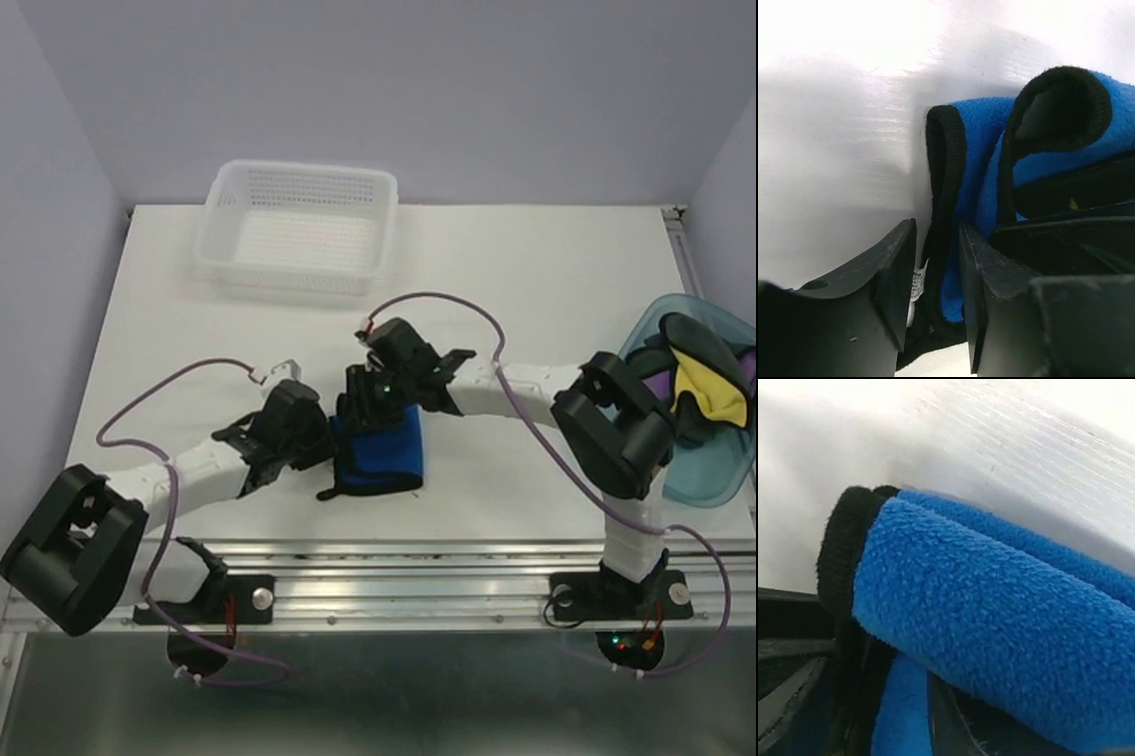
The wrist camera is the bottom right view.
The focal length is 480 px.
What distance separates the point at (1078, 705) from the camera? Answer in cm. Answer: 9.1
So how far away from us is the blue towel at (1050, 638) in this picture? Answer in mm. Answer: 91
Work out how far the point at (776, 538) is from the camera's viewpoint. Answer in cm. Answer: 20.1
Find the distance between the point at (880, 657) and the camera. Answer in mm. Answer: 151
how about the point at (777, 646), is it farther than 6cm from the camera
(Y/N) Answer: Y
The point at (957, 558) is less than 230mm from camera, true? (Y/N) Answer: Y
